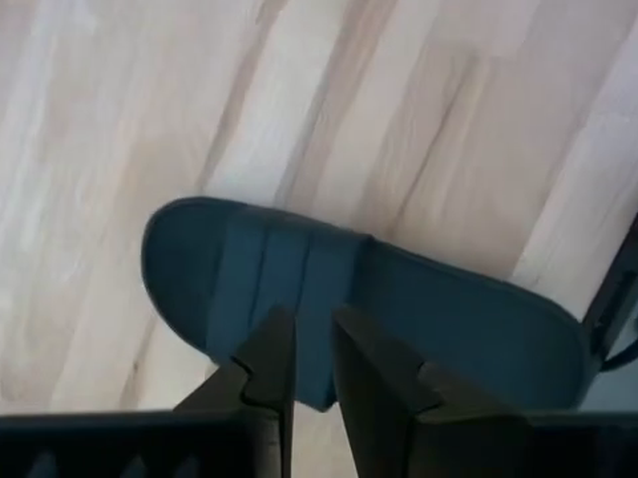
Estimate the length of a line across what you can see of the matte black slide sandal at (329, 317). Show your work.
Physical size ≈ 24.2 cm
Edge pixels: (143, 254), (578, 402)
Size in the image = √((578 − 143)² + (402 − 254)²) = 459 px
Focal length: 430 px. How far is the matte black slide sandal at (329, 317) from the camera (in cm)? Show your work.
Depth = focal length × physical size / size in the image = 430 × 24.2 / 459 = 22.7 cm
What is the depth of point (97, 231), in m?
0.279
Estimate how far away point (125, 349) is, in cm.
28.3
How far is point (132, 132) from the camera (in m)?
0.269
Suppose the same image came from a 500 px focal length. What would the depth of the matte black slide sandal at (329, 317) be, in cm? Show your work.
Depth = focal length × physical size / size in the image = 500 × 24.2 / 459 = 26.4 cm
